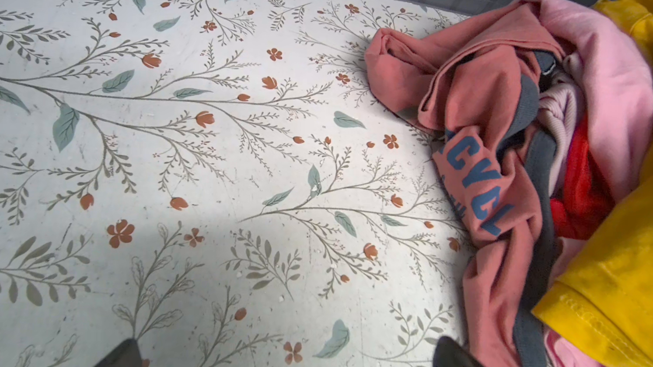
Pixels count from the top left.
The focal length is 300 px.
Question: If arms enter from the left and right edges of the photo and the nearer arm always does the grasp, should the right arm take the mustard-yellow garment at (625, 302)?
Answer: yes

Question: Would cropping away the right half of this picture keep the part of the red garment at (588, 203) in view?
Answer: no

